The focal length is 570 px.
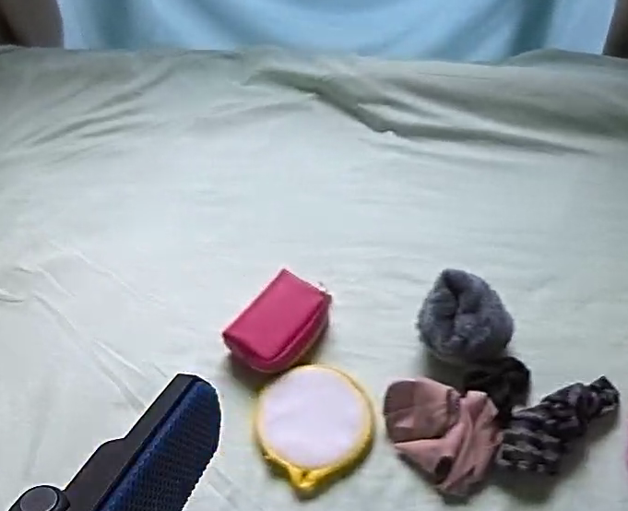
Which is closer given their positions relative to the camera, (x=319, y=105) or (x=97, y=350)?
(x=97, y=350)

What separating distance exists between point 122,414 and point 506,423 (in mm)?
360

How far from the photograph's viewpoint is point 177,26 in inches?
44.47

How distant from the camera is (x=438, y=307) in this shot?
498 millimetres

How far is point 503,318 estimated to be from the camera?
498 mm

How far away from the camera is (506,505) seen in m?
0.430

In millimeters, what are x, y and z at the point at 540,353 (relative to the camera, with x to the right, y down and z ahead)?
(220, 100, 522)

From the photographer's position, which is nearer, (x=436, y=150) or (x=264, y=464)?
(x=264, y=464)

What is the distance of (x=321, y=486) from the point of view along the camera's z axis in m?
0.462

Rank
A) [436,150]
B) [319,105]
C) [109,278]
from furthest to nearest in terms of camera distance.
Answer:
1. [319,105]
2. [436,150]
3. [109,278]

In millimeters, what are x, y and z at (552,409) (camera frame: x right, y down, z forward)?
(203, 138, 451)

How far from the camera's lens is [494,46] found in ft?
3.485

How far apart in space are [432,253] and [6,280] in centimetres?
52.3

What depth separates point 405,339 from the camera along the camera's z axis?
0.550m

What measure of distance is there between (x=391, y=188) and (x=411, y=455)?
0.341m

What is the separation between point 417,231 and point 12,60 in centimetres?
86.7

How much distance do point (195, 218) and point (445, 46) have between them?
0.685m

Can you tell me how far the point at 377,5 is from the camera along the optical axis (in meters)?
1.037

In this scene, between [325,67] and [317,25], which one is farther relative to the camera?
[317,25]

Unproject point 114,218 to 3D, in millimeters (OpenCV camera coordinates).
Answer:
(-256, -43, 689)

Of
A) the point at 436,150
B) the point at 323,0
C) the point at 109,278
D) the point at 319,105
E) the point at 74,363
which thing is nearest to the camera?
the point at 74,363

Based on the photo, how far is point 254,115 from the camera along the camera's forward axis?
79.9cm

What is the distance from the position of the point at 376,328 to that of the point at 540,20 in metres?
0.794
